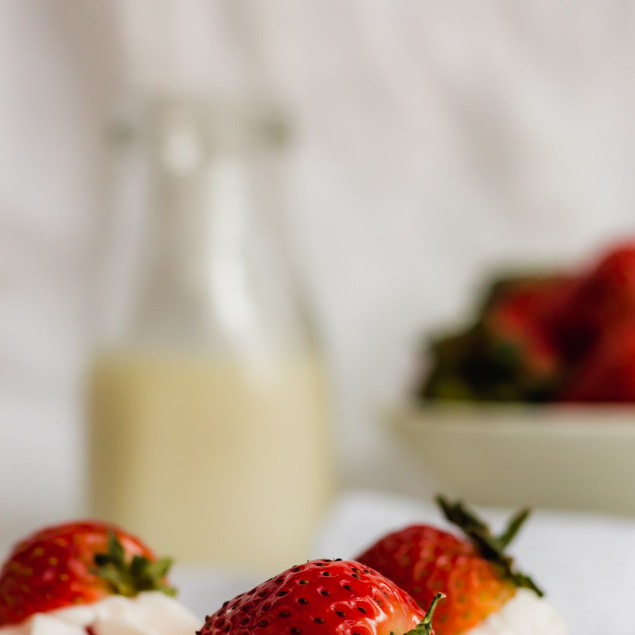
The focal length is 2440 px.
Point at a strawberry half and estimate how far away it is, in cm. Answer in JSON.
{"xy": [327, 621], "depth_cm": 40.8}
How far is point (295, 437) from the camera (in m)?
0.766
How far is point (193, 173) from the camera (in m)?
0.760
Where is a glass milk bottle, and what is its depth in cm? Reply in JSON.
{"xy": [204, 345], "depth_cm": 74.8}
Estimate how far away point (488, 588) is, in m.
0.471
